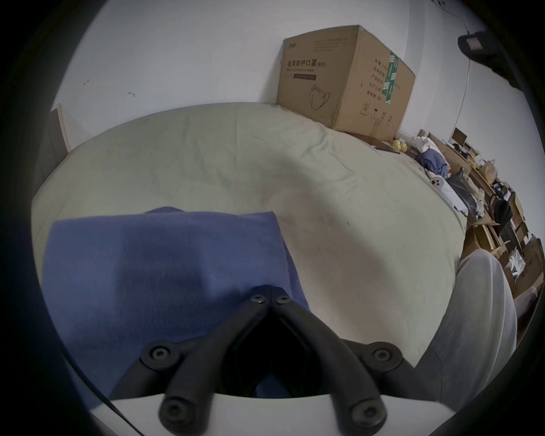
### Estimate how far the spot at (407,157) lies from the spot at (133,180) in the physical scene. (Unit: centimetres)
100.9 centimetres

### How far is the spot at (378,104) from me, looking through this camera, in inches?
Maybe 20.2 inches.

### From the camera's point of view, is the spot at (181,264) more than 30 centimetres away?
Nope

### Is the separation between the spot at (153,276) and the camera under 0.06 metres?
Nope

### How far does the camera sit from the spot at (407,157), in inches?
It's 22.7 inches away.

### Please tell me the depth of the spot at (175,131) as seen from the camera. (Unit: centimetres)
I'd say 36.5 centimetres.

